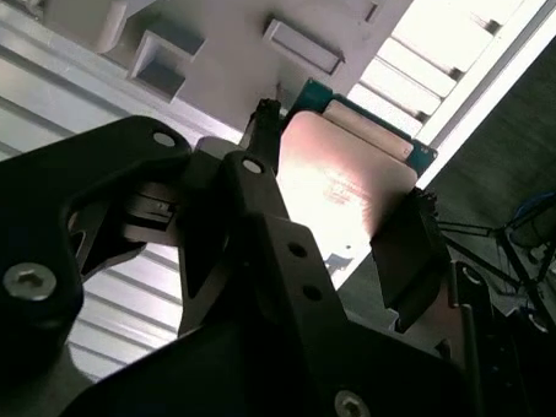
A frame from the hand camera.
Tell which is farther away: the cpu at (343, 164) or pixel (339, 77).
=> Pixel (339, 77) is further.
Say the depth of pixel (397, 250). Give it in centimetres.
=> It's 14.0 cm away.
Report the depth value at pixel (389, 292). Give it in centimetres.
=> Roughly 13.6 cm from the viewpoint.
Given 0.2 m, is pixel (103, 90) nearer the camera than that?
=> no
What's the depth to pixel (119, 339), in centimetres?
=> Roughly 52.4 cm.
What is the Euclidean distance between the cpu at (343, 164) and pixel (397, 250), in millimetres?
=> 29 mm or so.
